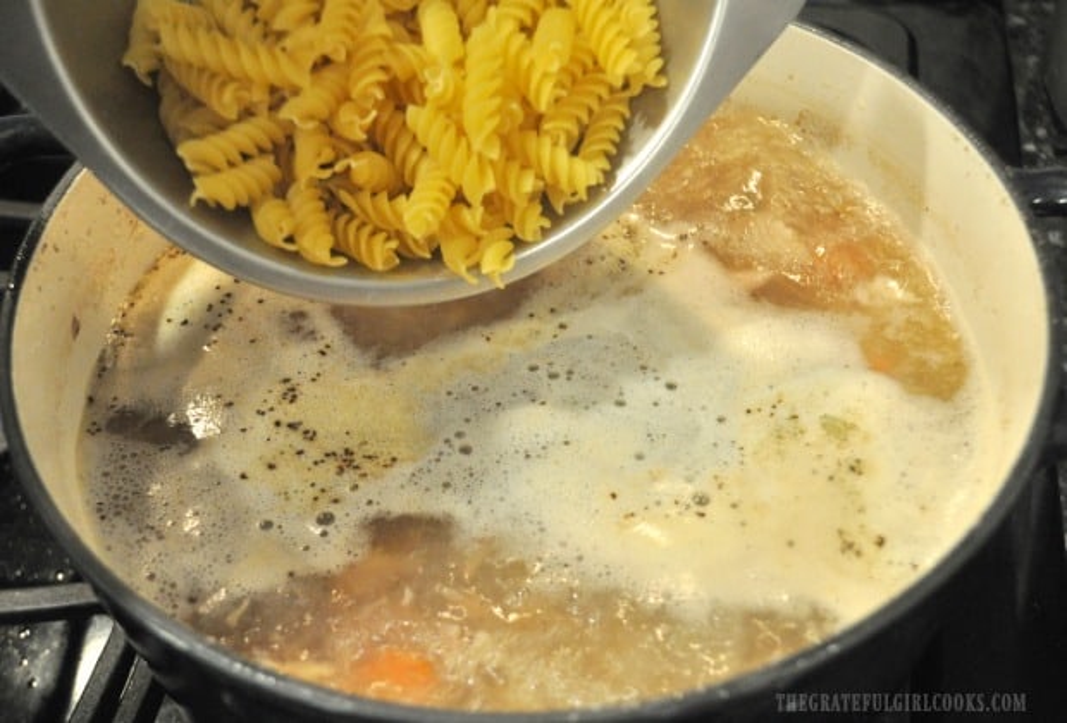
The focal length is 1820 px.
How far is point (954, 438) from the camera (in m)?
0.472
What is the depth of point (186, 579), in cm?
44.9
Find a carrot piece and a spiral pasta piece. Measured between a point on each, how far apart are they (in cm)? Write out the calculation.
Carrot piece: pixel (393, 675), depth ≈ 43.0 cm
Spiral pasta piece: pixel (233, 57), depth ≈ 45.0 cm
Offset in the image plane ≈ 15.5 cm
Depth offset = 45.0 - 43.0 = 2.0 cm
Total distance = √(offset in the image plane² + depth offset²) = √(15.5² + 2.0²) = 15.6 cm
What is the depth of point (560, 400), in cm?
48.7
